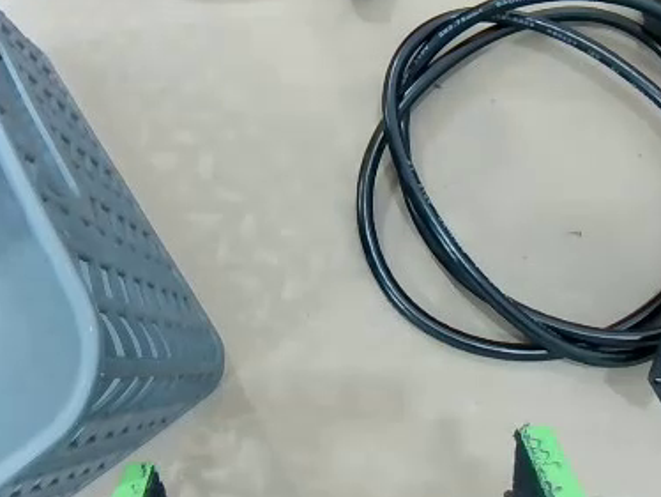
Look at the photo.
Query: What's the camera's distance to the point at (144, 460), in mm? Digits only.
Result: 249
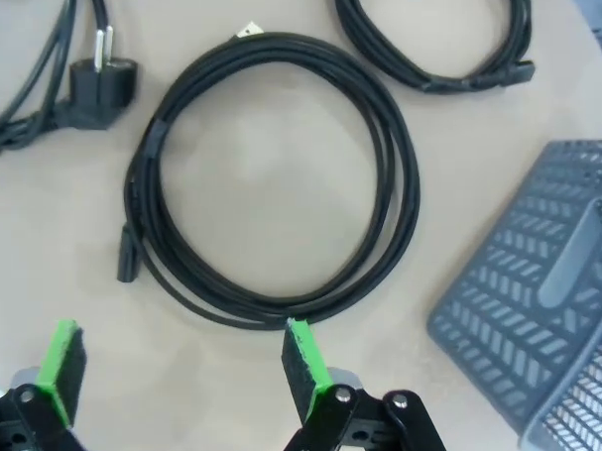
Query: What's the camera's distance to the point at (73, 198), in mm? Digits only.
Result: 187
